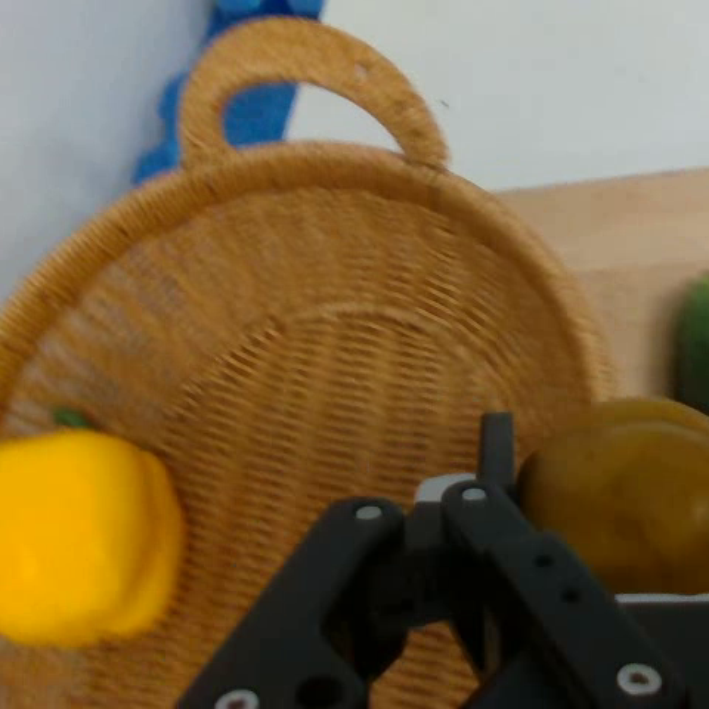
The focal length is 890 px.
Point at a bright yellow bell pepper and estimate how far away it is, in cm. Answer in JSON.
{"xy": [81, 538], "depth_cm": 31.3}
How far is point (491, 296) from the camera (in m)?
0.36
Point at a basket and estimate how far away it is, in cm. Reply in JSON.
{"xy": [297, 310], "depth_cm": 39.5}
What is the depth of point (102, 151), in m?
0.54
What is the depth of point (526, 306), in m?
0.34
